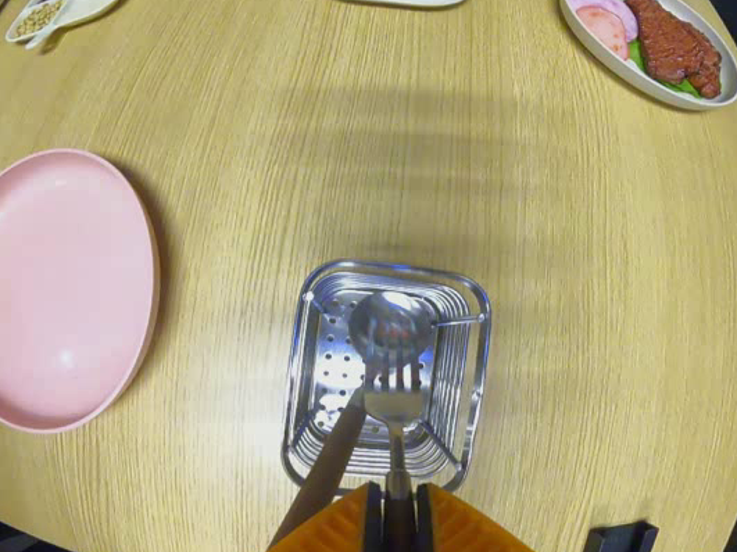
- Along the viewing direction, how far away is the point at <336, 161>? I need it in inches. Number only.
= 11.2
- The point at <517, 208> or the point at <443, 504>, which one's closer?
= point at <443, 504>
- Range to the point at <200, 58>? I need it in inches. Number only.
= 11.7
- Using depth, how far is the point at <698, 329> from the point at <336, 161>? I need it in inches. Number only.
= 11.4
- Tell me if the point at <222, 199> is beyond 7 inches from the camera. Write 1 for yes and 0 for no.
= 1
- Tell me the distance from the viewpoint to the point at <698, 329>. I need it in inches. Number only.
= 10.4
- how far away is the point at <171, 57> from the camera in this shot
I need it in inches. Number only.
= 11.7
